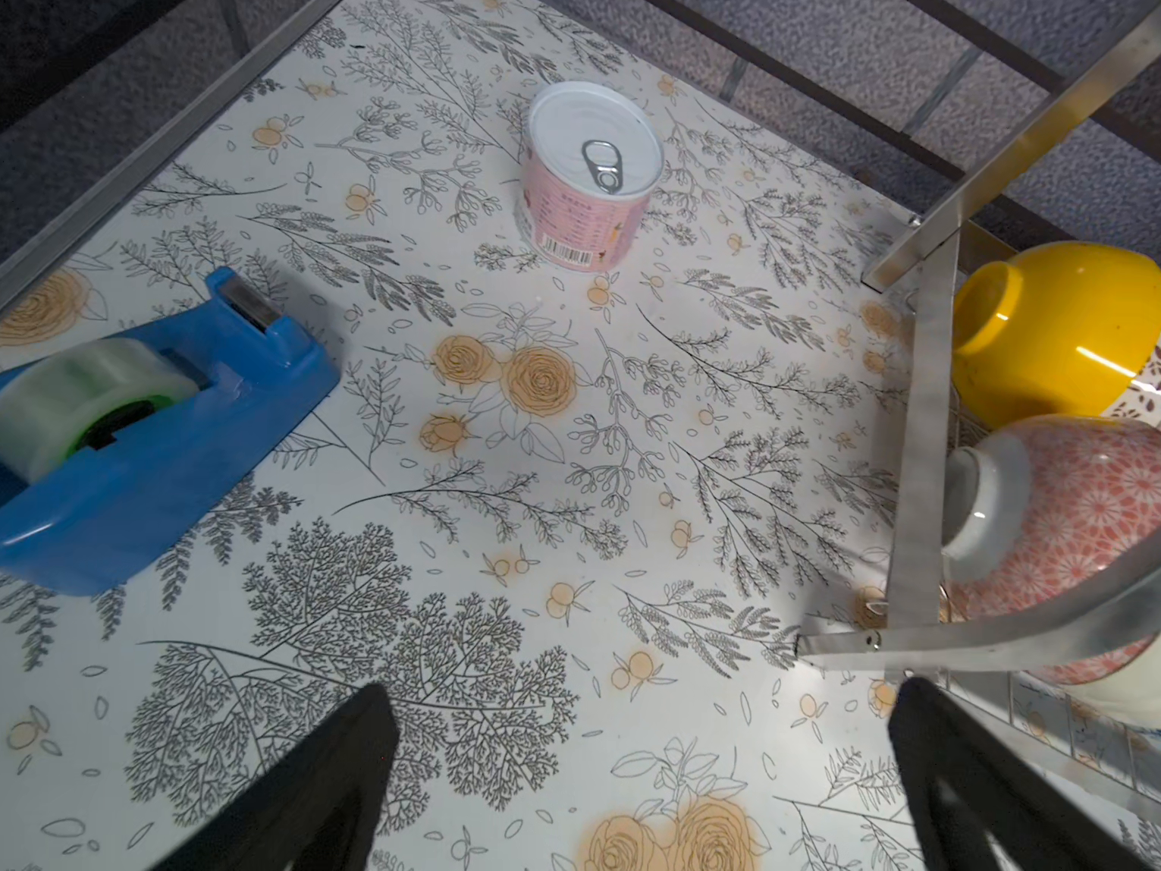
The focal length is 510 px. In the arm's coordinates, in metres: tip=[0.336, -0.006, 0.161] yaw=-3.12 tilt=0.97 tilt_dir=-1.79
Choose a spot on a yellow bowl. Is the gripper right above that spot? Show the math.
Yellow bowl: pixel (1062, 331)
Spot straight below the gripper: (528, 693)
Offset right in the picture: about 0.233 m
Offset up in the picture: about 0.148 m
Picture right, in the arm's axes = (cos(yaw), sin(yaw)) = (cos(-3.12), sin(-3.12)) = (-1.000, -0.022)
Picture up, in the arm's axes = (-sin(yaw), cos(yaw)) = (0.022, -1.000)
Move = offset right * picture right + offset up * picture up = 0.233 * (-1.000, -0.022) + 0.148 * (0.022, -1.000) = (-0.230, -0.153) m
Target = tip + move = (0.336, -0.006) + (-0.230, -0.153) = (0.106, -0.159) m
Distance to move = sqrt((-0.230)^2 + (-0.153)^2) = 0.276 m
Lined up (within 0.02 m)? 0.276 >= 0.02, so no
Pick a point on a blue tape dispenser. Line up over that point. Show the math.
Blue tape dispenser: pixel (108, 433)
Spot straight below the gripper: (528, 693)
Offset right in the picture: about -0.149 m
Offset up in the picture: about 0.072 m
Picture right, in the arm's axes = (cos(yaw), sin(yaw)) = (cos(-3.12), sin(-3.12)) = (-1.000, -0.022)
Picture up, in the arm's axes = (-sin(yaw), cos(yaw)) = (0.022, -1.000)
Move = offset right * picture right + offset up * picture up = -0.149 * (-1.000, -0.022) + 0.072 * (0.022, -1.000) = (0.151, -0.069) m
Target = tip + move = (0.336, -0.006) + (0.151, -0.069) = (0.487, -0.075) m
Distance to move = sqrt(0.151^2 + (-0.069)^2) = 0.166 m
Lined up to begin with (within 0.02 m)? 0.166 >= 0.02, so no
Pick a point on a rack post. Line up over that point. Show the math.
Rack post: pixel (920, 448)
Spot straight below the gripper: (528, 693)
Offset right in the picture: about 0.183 m
Offset up in the picture: about 0.104 m
Picture right, in the arm's axes = (cos(yaw), sin(yaw)) = (cos(-3.12), sin(-3.12)) = (-1.000, -0.022)
Picture up, in the arm's axes = (-sin(yaw), cos(yaw)) = (0.022, -1.000)
Move = offset right * picture right + offset up * picture up = 0.183 * (-1.000, -0.022) + 0.104 * (0.022, -1.000) = (-0.181, -0.108) m
Target = tip + move = (0.336, -0.006) + (-0.181, -0.108) = (0.155, -0.114) m
Distance to move = sqrt((-0.181)^2 + (-0.108)^2) = 0.211 m
Lined up to begin with (within 0.02 m)? 0.211 >= 0.02, so no
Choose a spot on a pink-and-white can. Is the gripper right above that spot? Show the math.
Pink-and-white can: pixel (588, 181)
Spot straight below the gripper: (528, 693)
Offset right in the picture: about 0.002 m
Offset up in the picture: about 0.217 m
Picture right, in the arm's axes = (cos(yaw), sin(yaw)) = (cos(-3.12), sin(-3.12)) = (-1.000, -0.022)
Picture up, in the arm's axes = (-sin(yaw), cos(yaw)) = (0.022, -1.000)
Move = offset right * picture right + offset up * picture up = 0.002 * (-1.000, -0.022) + 0.217 * (0.022, -1.000) = (0.003, -0.217) m
Target = tip + move = (0.336, -0.006) + (0.003, -0.217) = (0.339, -0.223) m
Distance to move = sqrt(0.003^2 + (-0.217)^2) = 0.217 m
Lined up (within 0.02 m)? 0.217 >= 0.02, so no
